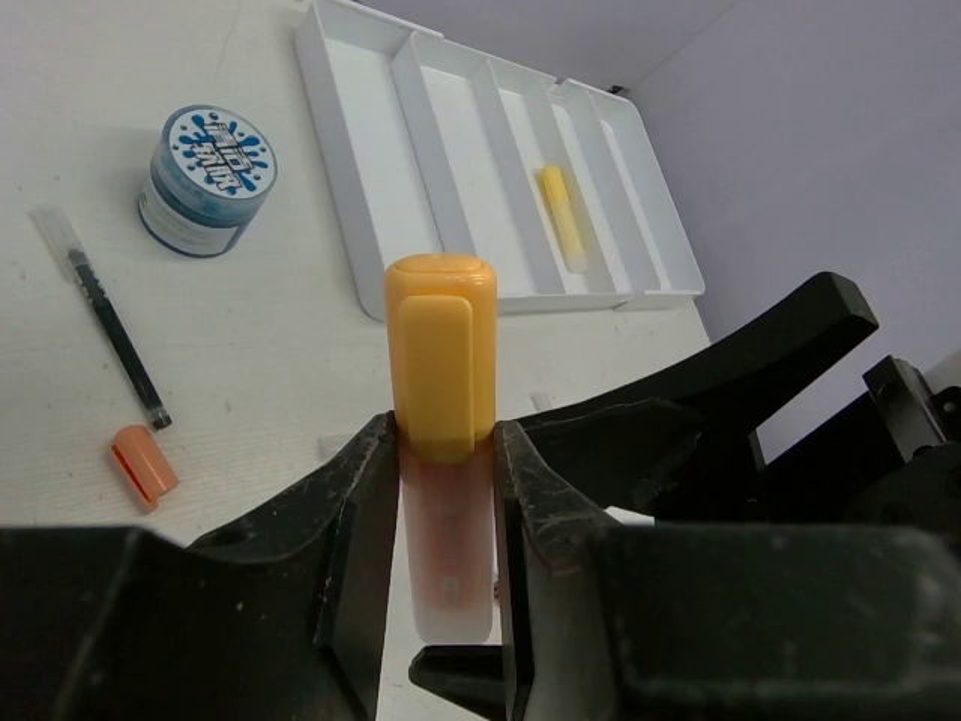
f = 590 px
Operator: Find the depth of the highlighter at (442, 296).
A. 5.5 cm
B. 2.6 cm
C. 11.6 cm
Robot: C
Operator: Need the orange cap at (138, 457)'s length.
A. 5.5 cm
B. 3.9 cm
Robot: B
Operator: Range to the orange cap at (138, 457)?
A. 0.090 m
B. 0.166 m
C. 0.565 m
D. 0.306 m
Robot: D
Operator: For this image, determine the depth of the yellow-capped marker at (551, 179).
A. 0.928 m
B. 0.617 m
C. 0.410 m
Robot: B
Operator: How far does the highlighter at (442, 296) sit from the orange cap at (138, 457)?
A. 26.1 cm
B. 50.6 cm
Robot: A
